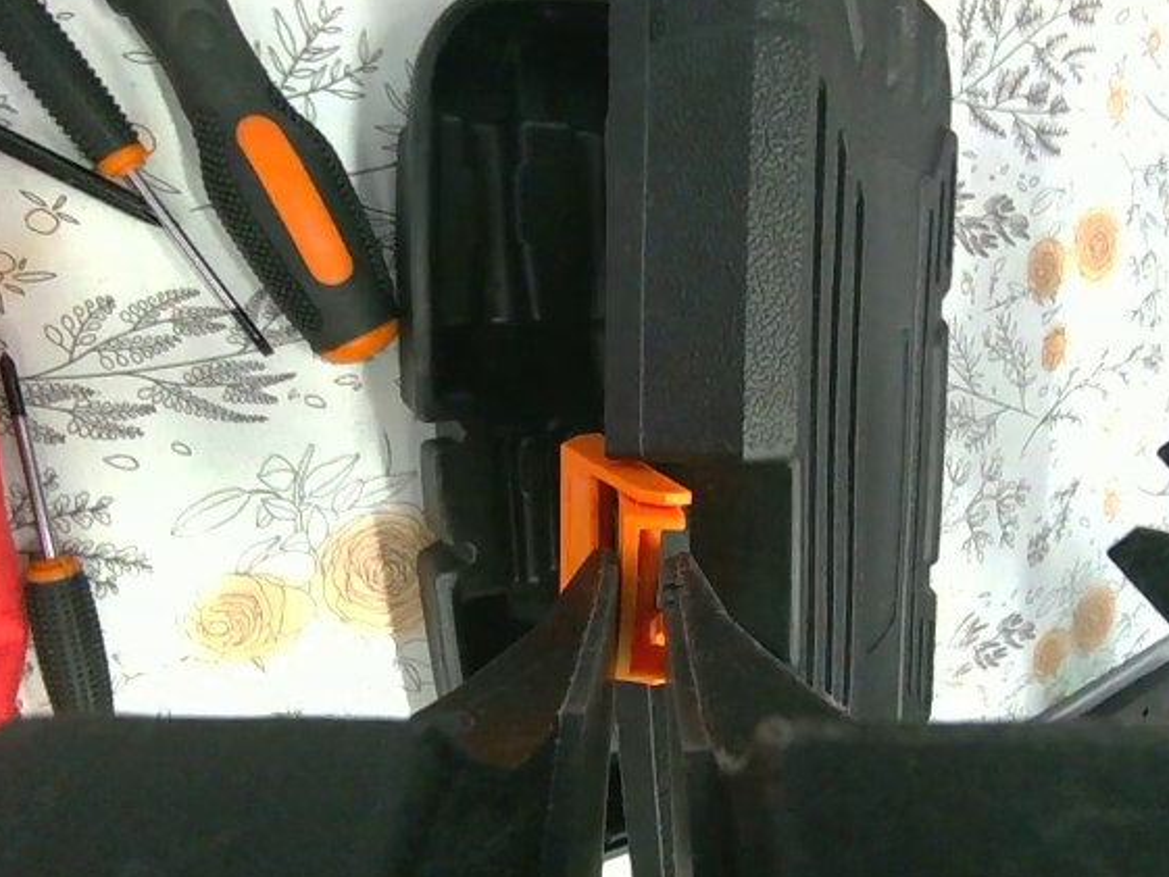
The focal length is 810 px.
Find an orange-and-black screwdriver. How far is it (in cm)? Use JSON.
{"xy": [276, 184], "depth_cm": 18.0}
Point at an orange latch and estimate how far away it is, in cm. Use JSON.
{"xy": [619, 507], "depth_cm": 14.8}
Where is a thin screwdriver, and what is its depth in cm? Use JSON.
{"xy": [26, 34], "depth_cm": 16.7}
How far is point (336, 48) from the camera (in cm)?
20.7
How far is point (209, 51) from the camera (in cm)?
17.5
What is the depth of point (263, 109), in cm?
17.8
